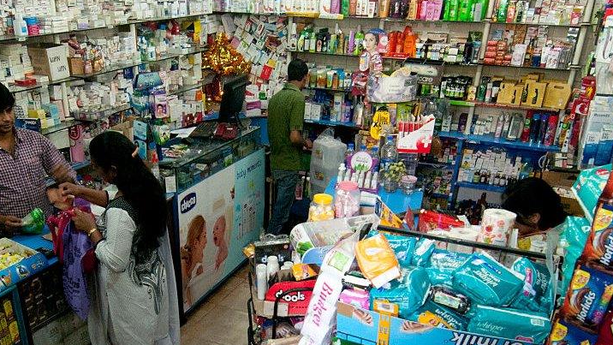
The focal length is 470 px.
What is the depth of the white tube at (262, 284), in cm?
232.2
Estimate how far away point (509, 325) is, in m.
1.623
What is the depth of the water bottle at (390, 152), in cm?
418.0
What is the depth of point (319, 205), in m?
3.104
